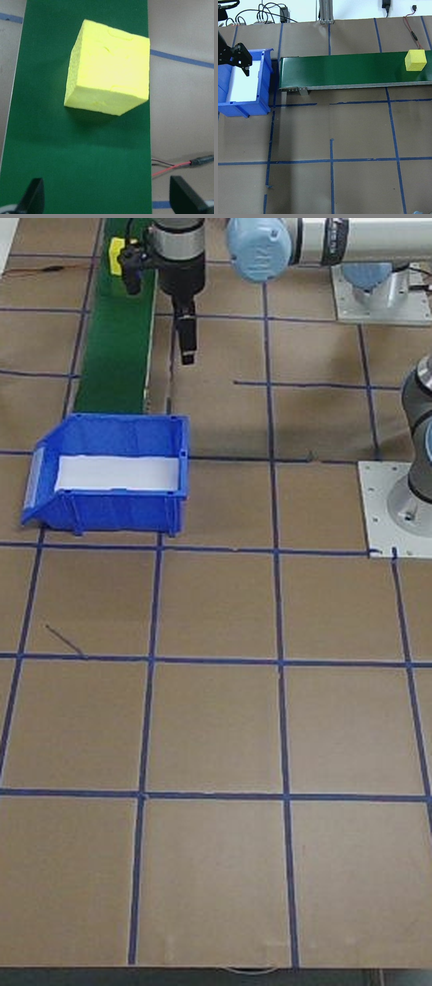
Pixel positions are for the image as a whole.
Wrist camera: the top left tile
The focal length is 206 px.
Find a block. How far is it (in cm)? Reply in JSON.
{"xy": [107, 68], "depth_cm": 16.5}
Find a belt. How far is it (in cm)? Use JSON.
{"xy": [80, 156], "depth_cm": 20.4}
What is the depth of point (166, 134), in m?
0.322
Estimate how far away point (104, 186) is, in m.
0.204
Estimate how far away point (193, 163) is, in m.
0.318
